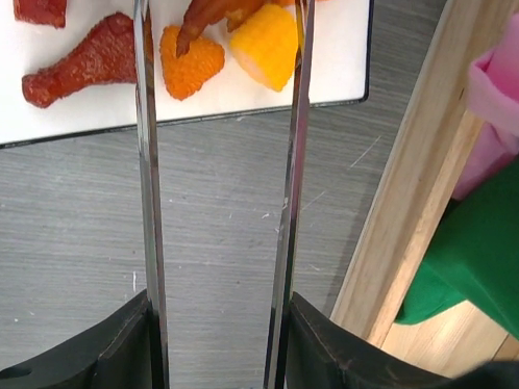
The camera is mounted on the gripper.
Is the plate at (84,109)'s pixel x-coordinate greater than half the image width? no
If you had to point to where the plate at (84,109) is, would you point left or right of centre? left
